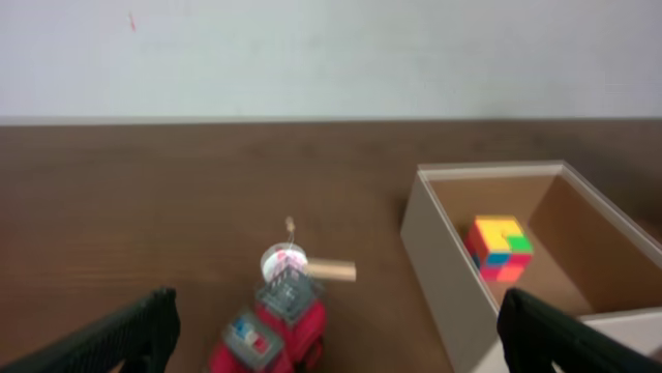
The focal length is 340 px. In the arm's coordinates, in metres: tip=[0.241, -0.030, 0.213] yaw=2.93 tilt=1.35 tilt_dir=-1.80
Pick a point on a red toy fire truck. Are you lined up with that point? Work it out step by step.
Red toy fire truck: pixel (272, 343)
Going straight down, the gripper lands: below the picture
Gap right in the picture ≈ -0.031 m
Gap up in the picture ≈ 0.065 m
Picture right, in the arm's axes = (cos(yaw), sin(yaw)) = (cos(2.93), sin(2.93)) = (-0.978, 0.210)
Picture up, in the arm's axes = (-sin(yaw), cos(yaw)) = (-0.210, -0.978)
Move = gap right × picture right + gap up × picture up = -0.031 × (-0.978, 0.210) + 0.065 × (-0.210, -0.978) = (0.017, -0.070) m
Target = tip + move = (0.241, -0.030) + (0.017, -0.070) = (0.258, -0.100) m
Distance to move = √(0.017² + (-0.070)²) = 0.072 m
Lined up (within 0.02 m)? 0.072 ≥ 0.02, so no
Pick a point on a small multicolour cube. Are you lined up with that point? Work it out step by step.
Small multicolour cube: pixel (498, 244)
Going straight down, the gripper lands: below the picture
Gap right in the picture ≈ 0.187 m
Gap up in the picture ≈ 0.184 m
Picture right, in the arm's axes = (cos(yaw), sin(yaw)) = (cos(2.93), sin(2.93)) = (-0.978, 0.210)
Picture up, in the arm's axes = (-sin(yaw), cos(yaw)) = (-0.210, -0.978)
Move = gap right × picture right + gap up × picture up = 0.187 × (-0.978, 0.210) + 0.184 × (-0.210, -0.978) = (-0.222, -0.141) m
Target = tip + move = (0.241, -0.030) + (-0.222, -0.141) = (0.019, -0.171) m
Distance to move = √((-0.222)² + (-0.141)²) = 0.263 m
Lined up (within 0.02 m)? 0.263 ≥ 0.02, so no
